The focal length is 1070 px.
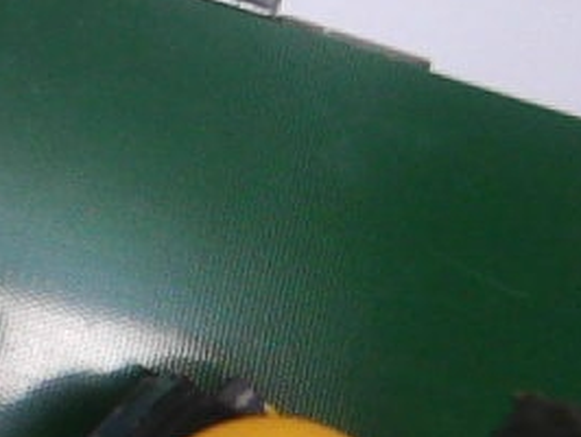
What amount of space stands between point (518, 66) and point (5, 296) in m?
0.168

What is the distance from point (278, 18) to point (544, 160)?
59 mm

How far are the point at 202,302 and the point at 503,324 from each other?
59 millimetres

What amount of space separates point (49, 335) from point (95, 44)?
0.052 m

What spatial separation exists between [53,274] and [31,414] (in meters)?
0.024

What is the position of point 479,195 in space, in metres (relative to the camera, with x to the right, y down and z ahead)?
(0.036, -0.004, 0.209)

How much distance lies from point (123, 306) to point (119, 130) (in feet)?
0.103

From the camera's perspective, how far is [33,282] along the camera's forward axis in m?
0.181

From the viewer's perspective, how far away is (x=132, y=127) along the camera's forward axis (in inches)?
7.44

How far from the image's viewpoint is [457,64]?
289 millimetres

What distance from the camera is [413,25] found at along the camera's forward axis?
0.939 ft

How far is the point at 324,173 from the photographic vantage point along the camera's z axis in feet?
0.656

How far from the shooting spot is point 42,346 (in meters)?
0.180

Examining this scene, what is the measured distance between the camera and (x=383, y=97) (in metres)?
0.205

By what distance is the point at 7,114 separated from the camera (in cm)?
18.2

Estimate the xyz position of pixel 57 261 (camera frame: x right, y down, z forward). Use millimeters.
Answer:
(-40, 7, 183)

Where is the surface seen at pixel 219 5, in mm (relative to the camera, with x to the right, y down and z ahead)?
(-13, -39, 195)

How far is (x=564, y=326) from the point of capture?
0.212m
